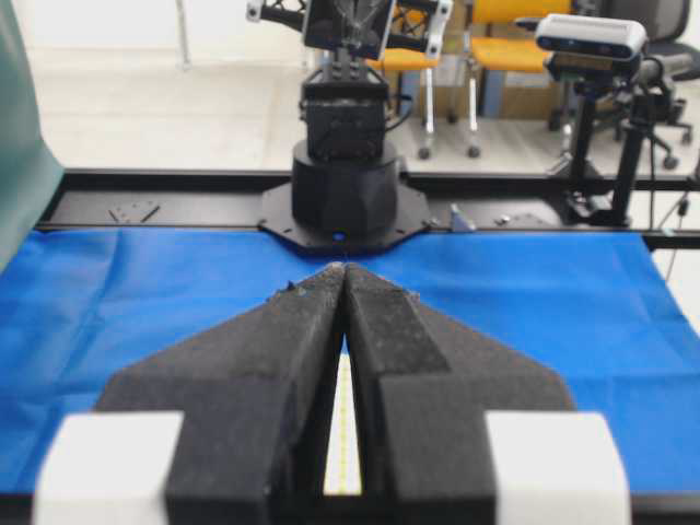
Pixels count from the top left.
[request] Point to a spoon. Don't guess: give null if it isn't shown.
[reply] null
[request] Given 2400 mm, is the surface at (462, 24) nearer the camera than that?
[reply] Nope
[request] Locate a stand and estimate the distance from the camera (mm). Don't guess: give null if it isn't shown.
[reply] (585, 123), 868 mm
